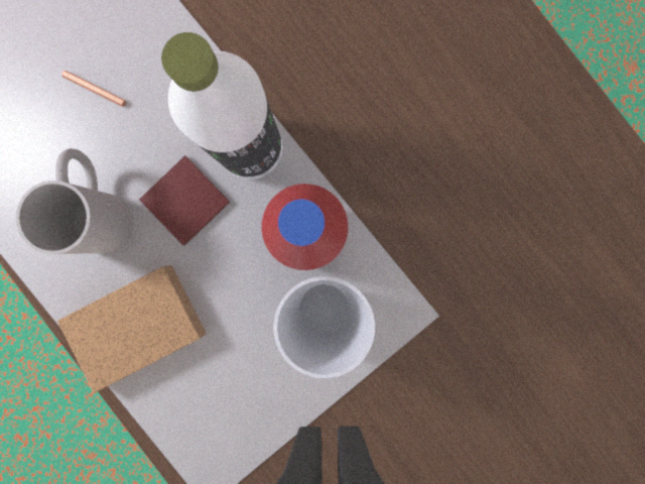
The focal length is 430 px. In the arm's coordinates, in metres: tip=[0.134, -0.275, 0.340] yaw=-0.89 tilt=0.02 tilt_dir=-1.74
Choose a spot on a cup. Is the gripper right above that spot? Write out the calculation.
Cup: pixel (324, 327)
Spot straight below the gripper: (324, 311)
Gap right in the picture: about -0.001 m
Gap up in the picture: about -0.017 m
Picture right, in the arm's axes = (cos(yaw), sin(yaw)) = (cos(-0.89), sin(-0.89)) = (0.629, -0.777)
Picture up, in the arm's axes = (-sin(yaw), cos(yaw)) = (0.777, 0.629)
Move = gap right * picture right + gap up * picture up = -0.001 * (0.629, -0.777) + (-0.017) * (0.777, 0.629) = (-0.014, -0.010) m
Target = tip + move = (0.134, -0.275) + (-0.014, -0.010) = (0.120, -0.285) m
Distance to move = sqrt((-0.014)^2 + (-0.010)^2) = 0.017 m
Lined up (within 0.02 m)? 0.017 < 0.02, so yes
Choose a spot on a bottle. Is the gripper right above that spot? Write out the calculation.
Bottle: pixel (304, 227)
Spot straight below the gripper: (324, 311)
Gap right in the picture: about -0.013 m
Gap up in the picture: about 0.081 m
Picture right, in the arm's axes = (cos(yaw), sin(yaw)) = (cos(-0.89), sin(-0.89)) = (0.629, -0.777)
Picture up, in the arm's axes = (-sin(yaw), cos(yaw)) = (0.777, 0.629)
Move = gap right * picture right + gap up * picture up = -0.013 * (0.629, -0.777) + 0.081 * (0.777, 0.629) = (0.055, 0.061) m
Target = tip + move = (0.134, -0.275) + (0.055, 0.061) = (0.189, -0.214) m
Distance to move = sqrt(0.055^2 + 0.061^2) = 0.082 m
Lined up (within 0.02 m)? 0.082 >= 0.02, so no
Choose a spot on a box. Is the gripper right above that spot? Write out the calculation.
Box: pixel (131, 328)
Spot straight below the gripper: (324, 311)
Gap right in the picture: about -0.197 m
Gap up in the picture: about -0.010 m
Picture right, in the arm's axes = (cos(yaw), sin(yaw)) = (cos(-0.89), sin(-0.89)) = (0.629, -0.777)
Picture up, in the arm's axes = (-sin(yaw), cos(yaw)) = (0.777, 0.629)
Move = gap right * picture right + gap up * picture up = -0.197 * (0.629, -0.777) + (-0.010) * (0.777, 0.629) = (-0.132, 0.147) m
Target = tip + move = (0.134, -0.275) + (-0.132, 0.147) = (0.002, -0.128) m
Distance to move = sqrt((-0.132)^2 + 0.147^2) = 0.198 m
Lined up (within 0.02 m)? 0.198 >= 0.02, so no
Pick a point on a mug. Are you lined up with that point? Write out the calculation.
Mug: pixel (65, 214)
Spot straight below the gripper: (324, 311)
Gap right in the picture: about -0.267 m
Gap up in the picture: about 0.107 m
Picture right, in the arm's axes = (cos(yaw), sin(yaw)) = (cos(-0.89), sin(-0.89)) = (0.629, -0.777)
Picture up, in the arm's axes = (-sin(yaw), cos(yaw)) = (0.777, 0.629)
Move = gap right * picture right + gap up * picture up = -0.267 * (0.629, -0.777) + 0.107 * (0.777, 0.629) = (-0.085, 0.275) m
Target = tip + move = (0.134, -0.275) + (-0.085, 0.275) = (0.049, 0.000) m
Distance to move = sqrt((-0.085)^2 + 0.275^2) = 0.288 m
Lined up (within 0.02 m)? 0.288 >= 0.02, so no
